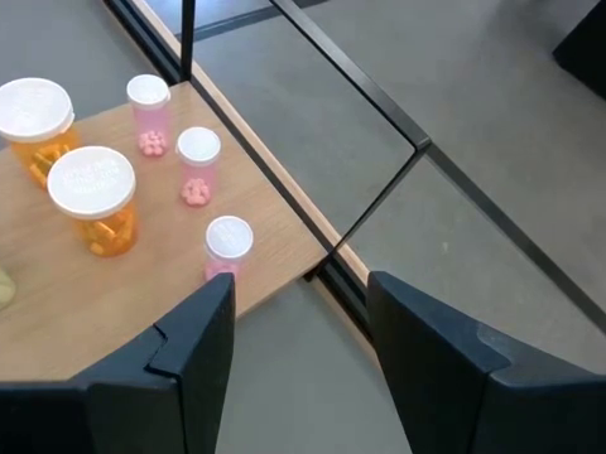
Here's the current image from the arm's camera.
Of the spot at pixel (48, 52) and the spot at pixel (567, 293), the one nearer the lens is the spot at pixel (48, 52).
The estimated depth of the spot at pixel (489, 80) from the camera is 203.8 cm.
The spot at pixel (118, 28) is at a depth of 42.3 cm.
